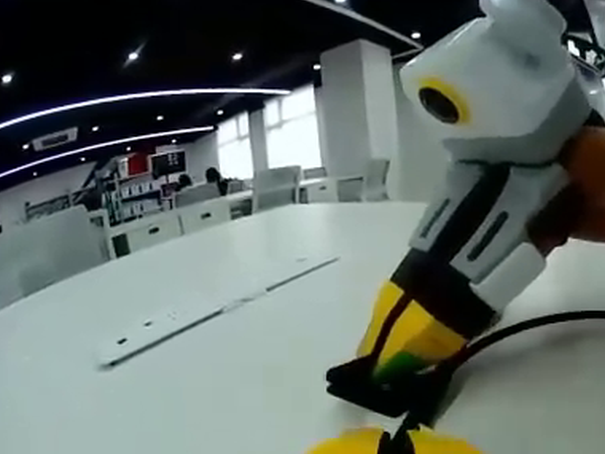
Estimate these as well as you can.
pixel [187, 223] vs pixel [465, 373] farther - pixel [187, 223]
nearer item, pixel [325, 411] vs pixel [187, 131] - pixel [325, 411]
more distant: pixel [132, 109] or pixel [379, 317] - pixel [132, 109]
